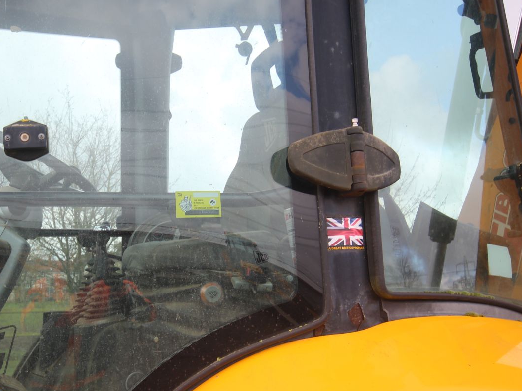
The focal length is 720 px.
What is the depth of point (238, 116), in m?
1.950
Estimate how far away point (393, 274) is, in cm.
194.6
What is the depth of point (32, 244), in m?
1.950
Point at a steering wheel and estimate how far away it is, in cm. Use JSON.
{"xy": [28, 172], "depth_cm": 195.3}
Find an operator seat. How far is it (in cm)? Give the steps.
Location: (262, 152)
Opposite edges: (247, 235), (274, 41)
Span in pixels = sqrt((274 - 247)^2 + (235 - 41)^2) = 196 px
Actual span ≈ 53.0 cm
Distance = focal length * actual span / span in pixels = 720 * 53.0 / 196 = 194.7 cm
